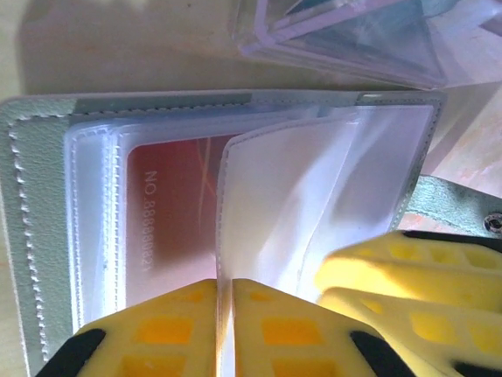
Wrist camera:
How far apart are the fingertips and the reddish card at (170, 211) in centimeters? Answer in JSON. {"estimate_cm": 2.7}
